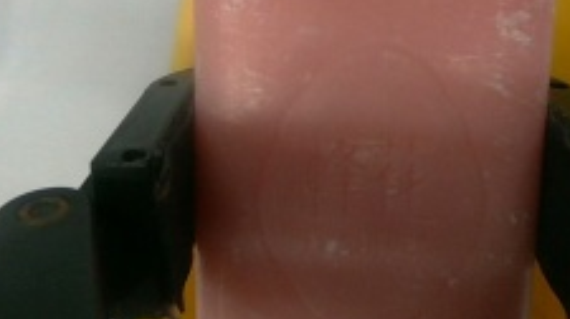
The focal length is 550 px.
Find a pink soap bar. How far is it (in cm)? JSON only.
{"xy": [373, 24], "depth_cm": 6.7}
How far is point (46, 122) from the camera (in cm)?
15.6
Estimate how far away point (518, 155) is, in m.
0.070
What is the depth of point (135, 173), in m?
0.066
